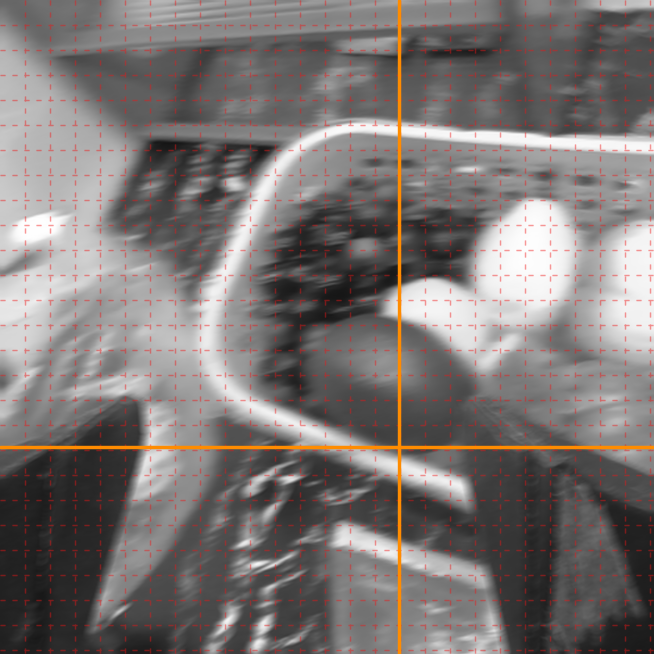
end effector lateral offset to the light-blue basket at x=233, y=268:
50 millimeters left
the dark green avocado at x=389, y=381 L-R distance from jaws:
36 millimeters right
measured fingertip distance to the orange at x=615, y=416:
183 millimeters
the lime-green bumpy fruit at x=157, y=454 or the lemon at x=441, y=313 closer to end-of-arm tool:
the lime-green bumpy fruit
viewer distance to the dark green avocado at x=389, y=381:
257 millimeters
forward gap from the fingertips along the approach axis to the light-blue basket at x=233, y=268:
173 millimeters
